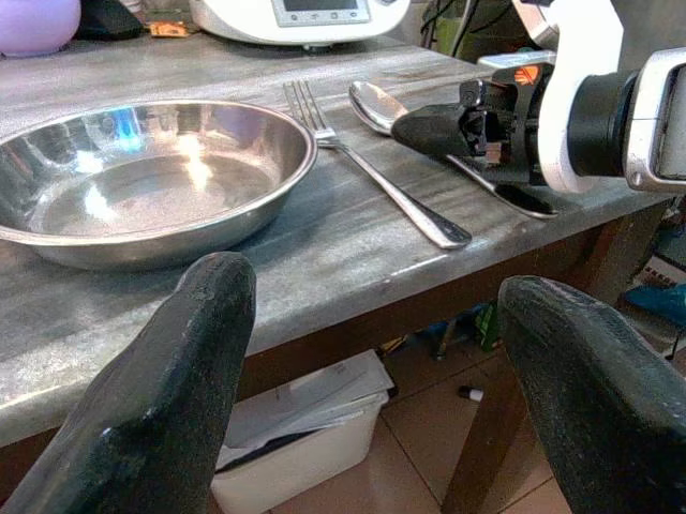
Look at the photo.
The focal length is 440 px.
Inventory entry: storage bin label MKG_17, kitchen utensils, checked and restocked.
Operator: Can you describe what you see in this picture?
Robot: A shiny metal dish, a fork and a spoon lie on a grey streaked tabletop, with dark gripper fingers in the foreground and another robotic gripper reaching over the spoon.
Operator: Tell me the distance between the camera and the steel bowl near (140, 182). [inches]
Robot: 9.7 inches.
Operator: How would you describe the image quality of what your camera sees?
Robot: Somewhat grainy, with bright reflections on the metal.
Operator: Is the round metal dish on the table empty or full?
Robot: The metal dish looks empty.
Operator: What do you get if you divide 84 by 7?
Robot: 84 divided by 7 is 12.
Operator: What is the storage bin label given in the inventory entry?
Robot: The storage bin label is MKG_17.
